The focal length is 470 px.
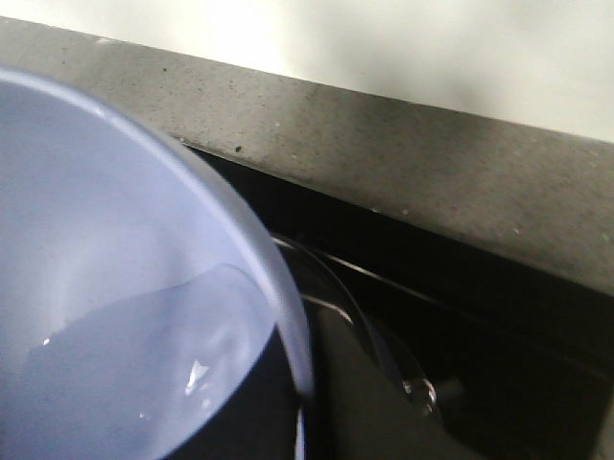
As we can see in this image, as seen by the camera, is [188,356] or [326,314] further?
[188,356]

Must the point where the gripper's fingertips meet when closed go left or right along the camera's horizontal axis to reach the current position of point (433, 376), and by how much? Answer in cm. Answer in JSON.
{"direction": "right", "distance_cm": 7.6}

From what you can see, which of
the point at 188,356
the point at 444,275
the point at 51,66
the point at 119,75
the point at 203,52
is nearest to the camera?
the point at 188,356

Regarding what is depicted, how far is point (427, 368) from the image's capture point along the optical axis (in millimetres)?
299

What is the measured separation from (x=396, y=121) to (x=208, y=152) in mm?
182

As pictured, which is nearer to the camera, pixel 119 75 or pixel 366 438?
pixel 366 438

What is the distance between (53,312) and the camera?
15.1cm

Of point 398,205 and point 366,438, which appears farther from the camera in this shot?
point 398,205

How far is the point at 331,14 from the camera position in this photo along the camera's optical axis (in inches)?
14.53

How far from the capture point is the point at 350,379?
0.267ft

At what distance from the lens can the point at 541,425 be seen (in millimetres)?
267

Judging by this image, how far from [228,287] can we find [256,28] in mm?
352

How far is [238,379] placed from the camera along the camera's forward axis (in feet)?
0.448

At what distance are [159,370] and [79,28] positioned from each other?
0.616m

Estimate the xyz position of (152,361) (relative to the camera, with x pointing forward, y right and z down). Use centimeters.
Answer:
(14.8, -5.0, 4.4)

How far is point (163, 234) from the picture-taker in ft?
0.462

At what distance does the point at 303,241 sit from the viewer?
372 millimetres

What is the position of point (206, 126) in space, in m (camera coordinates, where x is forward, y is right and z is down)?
(0.475, -0.105, -0.094)

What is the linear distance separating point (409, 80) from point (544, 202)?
144 mm

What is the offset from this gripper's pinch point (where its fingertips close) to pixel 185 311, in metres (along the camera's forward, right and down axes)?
(0.029, -0.039, -0.003)

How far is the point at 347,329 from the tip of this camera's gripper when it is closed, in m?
0.016

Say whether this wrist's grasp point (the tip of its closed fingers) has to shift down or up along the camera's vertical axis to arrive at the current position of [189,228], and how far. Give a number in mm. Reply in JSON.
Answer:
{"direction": "up", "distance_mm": 29}

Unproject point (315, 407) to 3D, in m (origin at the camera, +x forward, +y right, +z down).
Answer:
(0.087, 0.001, 0.034)

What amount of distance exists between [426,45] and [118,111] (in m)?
0.287

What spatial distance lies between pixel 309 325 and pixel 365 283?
9.38 inches

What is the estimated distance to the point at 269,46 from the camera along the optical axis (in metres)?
0.443

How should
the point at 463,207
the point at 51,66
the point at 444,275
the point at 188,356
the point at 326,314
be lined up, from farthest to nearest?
the point at 51,66
the point at 463,207
the point at 444,275
the point at 188,356
the point at 326,314
